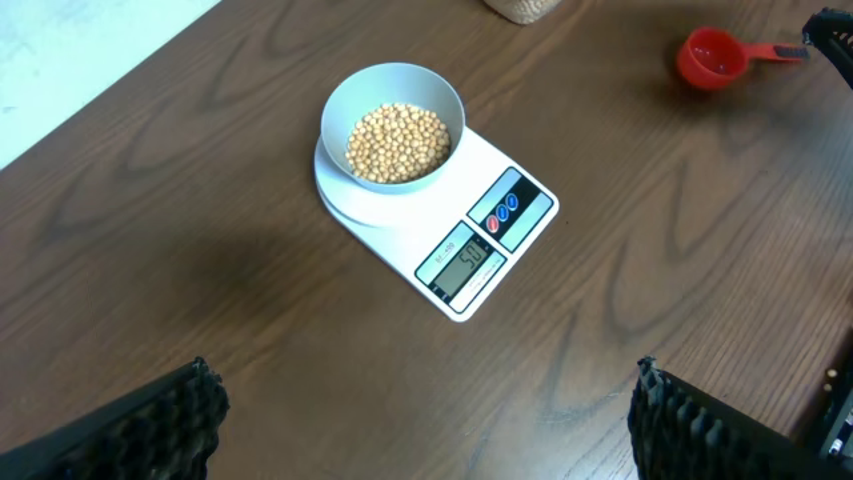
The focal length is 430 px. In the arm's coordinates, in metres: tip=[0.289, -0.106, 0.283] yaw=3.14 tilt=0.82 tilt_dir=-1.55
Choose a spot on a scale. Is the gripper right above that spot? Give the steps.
Scale: pixel (451, 232)
Going straight down, the gripper lands at: (436, 402)
Gap right in the image ~ 0.014 m
Gap up in the image ~ 0.146 m
Image right, in the arm's axes = (cos(yaw), sin(yaw)) = (cos(3.14), sin(3.14)) = (-1.000, 0.002)
Image up, in the arm's axes = (-sin(yaw), cos(yaw)) = (-0.002, -1.000)
Move = gap right * image right + gap up * image up = 0.014 * (-1.000, 0.002) + 0.146 * (-0.002, -1.000) = (-0.014, -0.146) m
New position = tip + move = (0.289, -0.106) + (-0.014, -0.146) = (0.275, -0.252) m
Length of the move = sqrt((-0.014)**2 + (-0.146)**2) = 0.147 m
Lined up (within 0.02 m)? 0.147 >= 0.02, so no
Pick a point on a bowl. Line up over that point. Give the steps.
Bowl: pixel (389, 82)
Going straight down, the gripper lands at: (436, 402)
Gap right in the image ~ -0.042 m
Gap up in the image ~ 0.273 m
Image right, in the arm's axes = (cos(yaw), sin(yaw)) = (cos(3.14), sin(3.14)) = (-1.000, 0.002)
Image up, in the arm's axes = (-sin(yaw), cos(yaw)) = (-0.002, -1.000)
Move = gap right * image right + gap up * image up = -0.042 * (-1.000, 0.002) + 0.273 * (-0.002, -1.000) = (0.041, -0.273) m
New position = tip + move = (0.289, -0.106) + (0.041, -0.273) = (0.330, -0.379) m
Length of the move = sqrt(0.041**2 + (-0.273)**2) = 0.276 m
Lined up before moving (within 0.02 m)? 0.276 >= 0.02, so no
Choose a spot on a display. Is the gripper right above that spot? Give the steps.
Display: pixel (451, 279)
Going straight down, the gripper lands at: (436, 402)
Gap right in the image ~ 0.013 m
Gap up in the image ~ 0.103 m
Image right, in the arm's axes = (cos(yaw), sin(yaw)) = (cos(3.14), sin(3.14)) = (-1.000, 0.002)
Image up, in the arm's axes = (-sin(yaw), cos(yaw)) = (-0.002, -1.000)
Move = gap right * image right + gap up * image up = 0.013 * (-1.000, 0.002) + 0.103 * (-0.002, -1.000) = (-0.013, -0.103) m
New position = tip + move = (0.289, -0.106) + (-0.013, -0.103) = (0.276, -0.209) m
Length of the move = sqrt((-0.013)**2 + (-0.103)**2) = 0.104 m
Lined up (within 0.02 m)? 0.104 >= 0.02, so no
